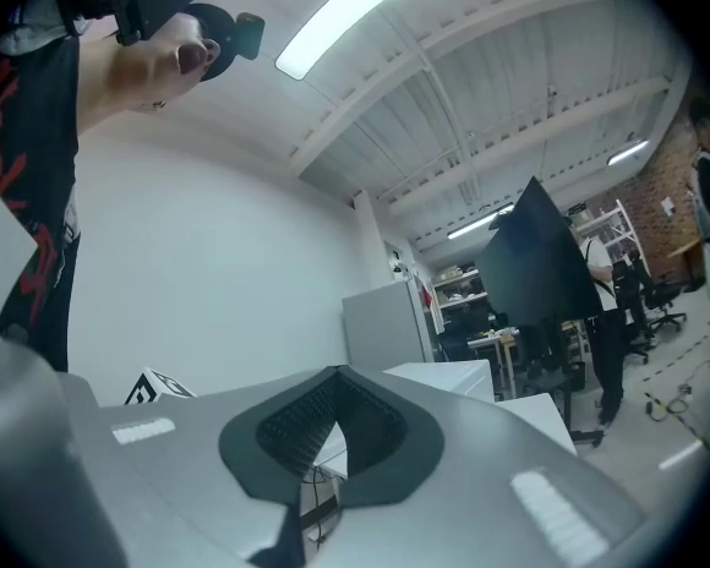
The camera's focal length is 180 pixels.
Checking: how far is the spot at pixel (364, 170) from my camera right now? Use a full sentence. The spot at pixel (364, 170) is at a depth of 76.8 in.
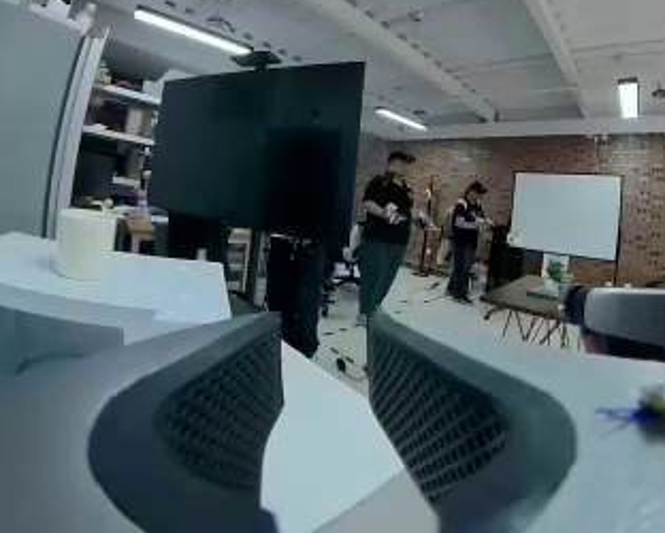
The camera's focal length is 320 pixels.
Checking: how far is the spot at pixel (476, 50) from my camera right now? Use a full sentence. The spot at pixel (476, 50) is at a depth of 104.9 in.
